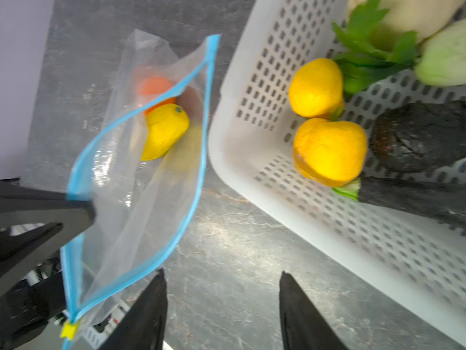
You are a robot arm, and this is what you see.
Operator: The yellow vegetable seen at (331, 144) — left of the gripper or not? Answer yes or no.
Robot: No.
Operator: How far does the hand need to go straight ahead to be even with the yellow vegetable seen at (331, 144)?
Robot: 11.4 centimetres.
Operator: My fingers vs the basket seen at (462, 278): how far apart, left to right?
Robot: Right 19.5 centimetres.
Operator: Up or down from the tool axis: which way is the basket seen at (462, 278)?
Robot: Down.
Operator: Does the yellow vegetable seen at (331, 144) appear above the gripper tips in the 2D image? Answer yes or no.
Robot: Yes.
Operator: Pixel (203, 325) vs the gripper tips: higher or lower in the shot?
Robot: Lower.
